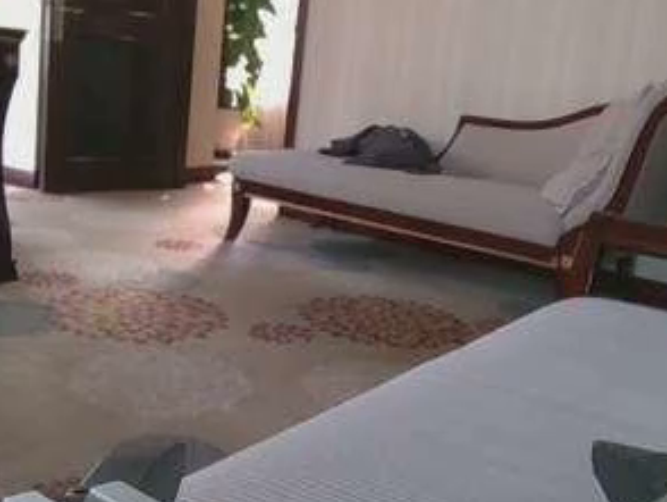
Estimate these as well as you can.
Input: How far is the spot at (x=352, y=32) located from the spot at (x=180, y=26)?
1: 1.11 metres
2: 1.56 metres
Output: 1: 1.11 metres
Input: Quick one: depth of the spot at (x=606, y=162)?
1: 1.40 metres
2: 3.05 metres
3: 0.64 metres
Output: 2: 3.05 metres
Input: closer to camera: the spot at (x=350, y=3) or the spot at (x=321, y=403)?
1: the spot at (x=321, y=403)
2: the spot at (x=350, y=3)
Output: 1: the spot at (x=321, y=403)
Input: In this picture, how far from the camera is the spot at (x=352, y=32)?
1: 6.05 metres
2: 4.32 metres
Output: 2: 4.32 metres
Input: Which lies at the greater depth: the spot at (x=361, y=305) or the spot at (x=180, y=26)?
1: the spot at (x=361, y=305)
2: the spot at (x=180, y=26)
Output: 2: the spot at (x=180, y=26)
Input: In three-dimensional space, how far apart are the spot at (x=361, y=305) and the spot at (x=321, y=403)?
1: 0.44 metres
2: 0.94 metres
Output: 2: 0.94 metres
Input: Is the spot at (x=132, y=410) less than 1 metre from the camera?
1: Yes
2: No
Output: 2: No
